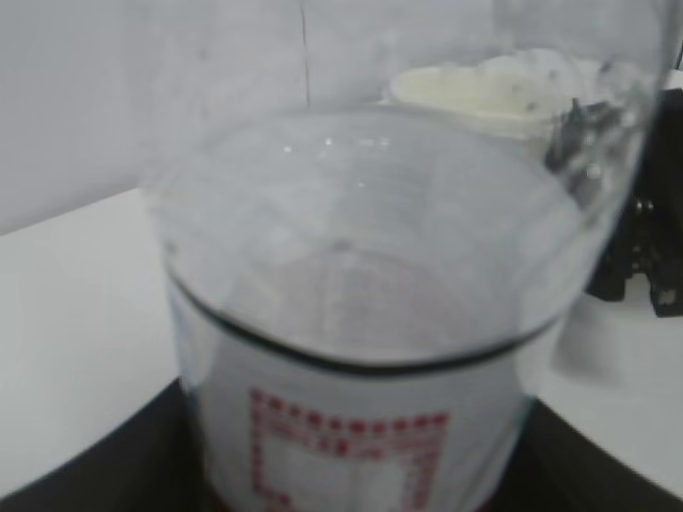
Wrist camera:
[request] Where along the depth axis is point 515,437, counting from the camera in millimetres?
[reply] 89
[request] Depth of point 51,454 from the viewer in millimetres?
[reply] 183
[request] From this vantage point, how far off is point 13,409 in millimetres?
[reply] 200
[request] distance camera point 584,452
Use millimetres.
[reply] 81
